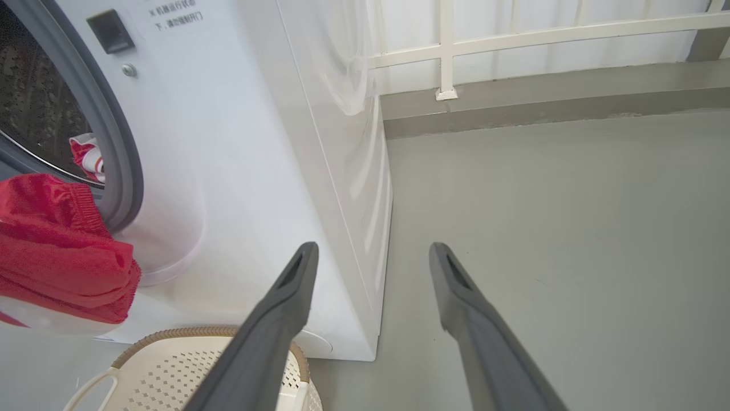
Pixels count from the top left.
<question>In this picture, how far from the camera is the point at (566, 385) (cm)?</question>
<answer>36.6 centimeters, roughly.</answer>
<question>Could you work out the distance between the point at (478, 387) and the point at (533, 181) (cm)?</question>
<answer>74.4 centimeters or so.</answer>
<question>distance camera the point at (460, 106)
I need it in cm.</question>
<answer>About 92.3 centimeters.</answer>
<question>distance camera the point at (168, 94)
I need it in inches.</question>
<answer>It's roughly 7.3 inches from the lens.</answer>
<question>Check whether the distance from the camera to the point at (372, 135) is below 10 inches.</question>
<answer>nope</answer>
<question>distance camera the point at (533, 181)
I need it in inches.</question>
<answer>The camera is 27.0 inches from the point at (533, 181).</answer>
